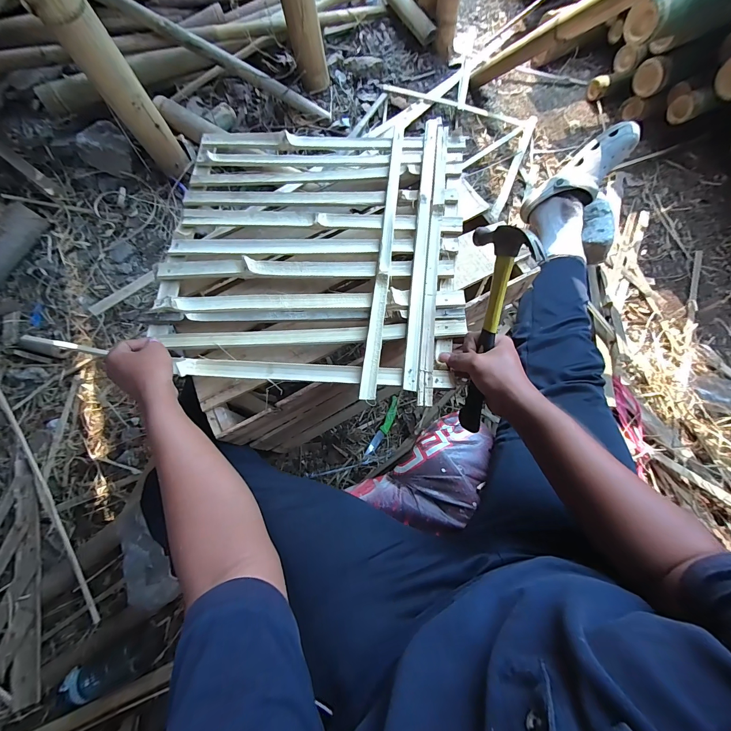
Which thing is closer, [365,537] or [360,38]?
[365,537]

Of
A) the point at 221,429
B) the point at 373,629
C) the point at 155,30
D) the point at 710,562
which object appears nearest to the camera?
the point at 710,562

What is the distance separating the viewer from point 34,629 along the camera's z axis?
638mm

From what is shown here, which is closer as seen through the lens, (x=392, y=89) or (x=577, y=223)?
(x=577, y=223)

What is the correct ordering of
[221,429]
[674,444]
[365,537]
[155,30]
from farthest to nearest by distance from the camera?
1. [155,30]
2. [674,444]
3. [221,429]
4. [365,537]

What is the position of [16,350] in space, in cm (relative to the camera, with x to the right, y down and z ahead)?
(-94.3, -4.0, 87.0)

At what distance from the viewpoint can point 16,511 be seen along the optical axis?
2.330 ft

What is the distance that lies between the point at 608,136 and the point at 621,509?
31.52 inches

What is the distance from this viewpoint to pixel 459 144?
0.583 meters

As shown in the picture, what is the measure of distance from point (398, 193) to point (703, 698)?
620 mm

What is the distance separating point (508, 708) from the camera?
0.205 m

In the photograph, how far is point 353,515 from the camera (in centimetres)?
45.9

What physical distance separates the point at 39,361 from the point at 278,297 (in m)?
0.821

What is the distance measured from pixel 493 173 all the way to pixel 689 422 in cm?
86.9

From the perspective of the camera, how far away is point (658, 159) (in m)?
0.991

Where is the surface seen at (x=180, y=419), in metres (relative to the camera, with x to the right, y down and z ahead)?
(-0.248, 0.073, 0.432)

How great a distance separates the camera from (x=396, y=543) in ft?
1.418

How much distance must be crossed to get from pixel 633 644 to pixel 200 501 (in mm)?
391

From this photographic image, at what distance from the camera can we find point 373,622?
372 millimetres

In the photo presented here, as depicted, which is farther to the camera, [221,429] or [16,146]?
[16,146]

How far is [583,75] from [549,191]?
30.55 inches

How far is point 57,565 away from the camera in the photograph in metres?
0.715

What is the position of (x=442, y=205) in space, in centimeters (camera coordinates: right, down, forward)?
(12.5, -26.0, 52.4)
